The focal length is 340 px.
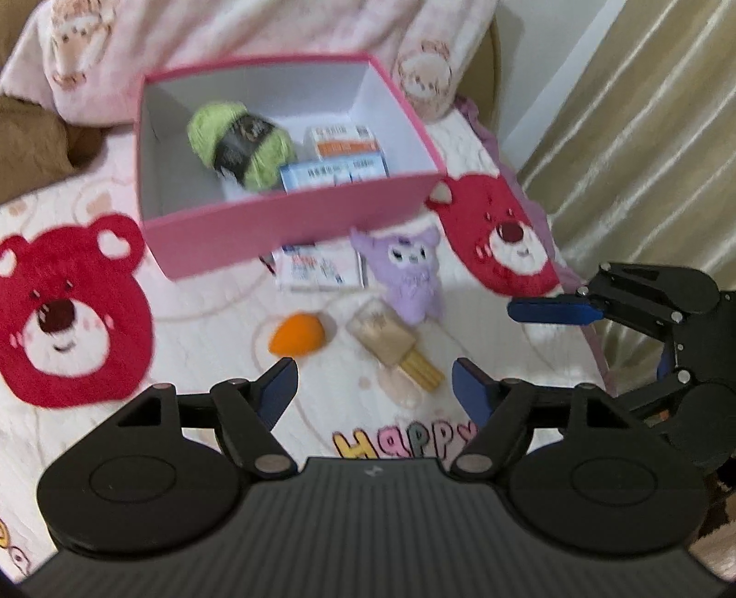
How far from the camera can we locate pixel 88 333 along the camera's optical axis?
24.5cm

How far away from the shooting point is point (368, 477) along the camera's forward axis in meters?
0.056

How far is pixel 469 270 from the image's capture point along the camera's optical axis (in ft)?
1.335

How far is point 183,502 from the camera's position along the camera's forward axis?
0.144 feet

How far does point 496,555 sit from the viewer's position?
0.037 metres

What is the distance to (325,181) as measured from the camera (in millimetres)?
353

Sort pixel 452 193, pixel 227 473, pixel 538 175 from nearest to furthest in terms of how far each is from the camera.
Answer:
pixel 227 473
pixel 452 193
pixel 538 175

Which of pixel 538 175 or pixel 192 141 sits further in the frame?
pixel 538 175

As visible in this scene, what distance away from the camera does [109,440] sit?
53mm

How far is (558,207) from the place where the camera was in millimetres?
739

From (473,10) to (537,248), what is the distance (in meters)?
0.366

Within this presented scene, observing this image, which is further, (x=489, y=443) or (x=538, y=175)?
(x=538, y=175)

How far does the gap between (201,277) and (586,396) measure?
12.80 inches

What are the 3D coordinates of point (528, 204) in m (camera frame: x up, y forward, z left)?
(0.125, 0.491, -0.247)

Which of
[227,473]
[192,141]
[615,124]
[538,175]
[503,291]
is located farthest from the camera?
[538,175]

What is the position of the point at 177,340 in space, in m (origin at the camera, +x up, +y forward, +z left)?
(-0.052, 0.279, 0.177)

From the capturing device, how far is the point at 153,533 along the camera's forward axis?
35 mm

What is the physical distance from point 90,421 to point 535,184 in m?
0.883

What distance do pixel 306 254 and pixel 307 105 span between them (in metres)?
0.223

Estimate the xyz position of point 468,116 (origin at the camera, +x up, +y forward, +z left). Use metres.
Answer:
(0.290, 0.530, -0.168)

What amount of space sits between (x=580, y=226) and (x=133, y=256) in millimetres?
834

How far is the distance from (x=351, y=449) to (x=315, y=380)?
7.2 centimetres

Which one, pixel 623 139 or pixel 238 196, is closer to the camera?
pixel 238 196
